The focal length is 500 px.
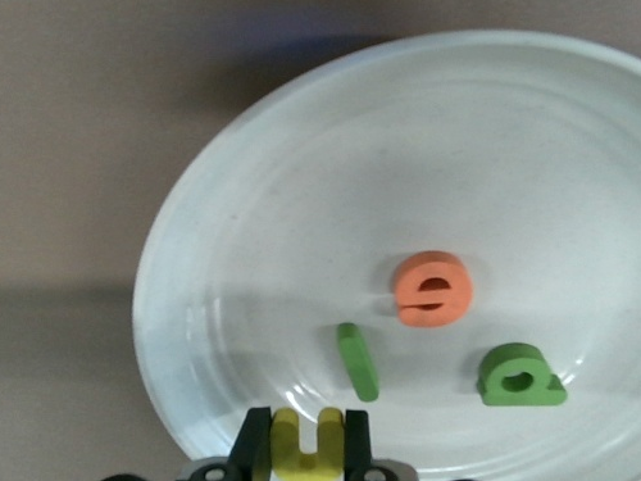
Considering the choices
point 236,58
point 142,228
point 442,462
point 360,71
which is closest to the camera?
point 360,71

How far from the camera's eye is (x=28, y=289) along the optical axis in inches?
7.06

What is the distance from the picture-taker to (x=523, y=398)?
17.9cm

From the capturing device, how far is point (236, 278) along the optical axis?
166mm

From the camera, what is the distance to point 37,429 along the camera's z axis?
212 mm

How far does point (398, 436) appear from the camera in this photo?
0.650 ft

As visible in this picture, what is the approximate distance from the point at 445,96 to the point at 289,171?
0.05 m

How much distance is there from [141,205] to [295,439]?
0.09m

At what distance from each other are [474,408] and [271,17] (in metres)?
0.16

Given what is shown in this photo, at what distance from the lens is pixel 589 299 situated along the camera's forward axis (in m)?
0.17

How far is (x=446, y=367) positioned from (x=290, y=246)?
76 mm

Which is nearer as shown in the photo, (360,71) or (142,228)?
(360,71)

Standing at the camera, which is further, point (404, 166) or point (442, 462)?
point (442, 462)

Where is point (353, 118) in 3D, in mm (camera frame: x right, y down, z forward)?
(9, -34, 139)

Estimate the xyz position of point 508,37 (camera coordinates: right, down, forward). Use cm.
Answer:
(4.2, -4.5, 11.0)

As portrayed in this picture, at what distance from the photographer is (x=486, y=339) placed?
176 millimetres

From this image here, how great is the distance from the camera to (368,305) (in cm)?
17.1

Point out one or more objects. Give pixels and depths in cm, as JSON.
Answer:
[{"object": "beige plate", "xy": [249, 217], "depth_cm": 15.5}]
